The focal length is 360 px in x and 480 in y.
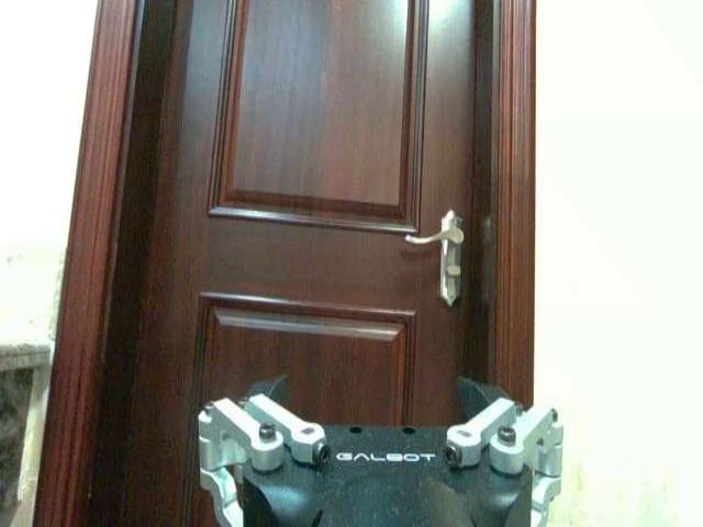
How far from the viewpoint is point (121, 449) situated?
64.2 cm

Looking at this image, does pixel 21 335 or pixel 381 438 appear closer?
pixel 381 438

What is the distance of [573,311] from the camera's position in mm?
631

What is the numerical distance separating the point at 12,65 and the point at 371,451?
2.912 feet

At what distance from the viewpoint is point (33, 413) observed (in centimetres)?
57.5

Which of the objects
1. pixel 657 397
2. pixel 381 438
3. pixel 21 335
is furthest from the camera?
pixel 657 397

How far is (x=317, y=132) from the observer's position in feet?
2.475

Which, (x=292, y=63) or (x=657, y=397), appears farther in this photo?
(x=292, y=63)

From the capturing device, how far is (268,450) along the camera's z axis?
129 mm

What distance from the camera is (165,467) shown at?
2.183ft

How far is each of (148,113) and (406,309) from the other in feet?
1.907

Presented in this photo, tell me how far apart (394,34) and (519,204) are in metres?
0.394

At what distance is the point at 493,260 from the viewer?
0.646 m

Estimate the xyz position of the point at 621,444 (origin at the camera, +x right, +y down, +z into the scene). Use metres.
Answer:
(0.451, 0.232, 0.607)

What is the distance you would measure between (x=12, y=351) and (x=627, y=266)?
3.269 ft

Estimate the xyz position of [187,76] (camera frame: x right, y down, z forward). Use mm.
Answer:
(-361, -299, 752)

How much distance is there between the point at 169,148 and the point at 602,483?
3.058 feet

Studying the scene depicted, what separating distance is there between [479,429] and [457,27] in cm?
81.2

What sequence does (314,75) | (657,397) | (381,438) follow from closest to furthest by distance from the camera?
1. (381,438)
2. (657,397)
3. (314,75)

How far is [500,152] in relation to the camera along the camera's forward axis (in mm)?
659

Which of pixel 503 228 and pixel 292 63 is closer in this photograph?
pixel 503 228

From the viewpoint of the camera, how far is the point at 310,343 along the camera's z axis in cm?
70.3

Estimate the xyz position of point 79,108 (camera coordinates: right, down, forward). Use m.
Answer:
(-0.510, -0.214, 0.648)
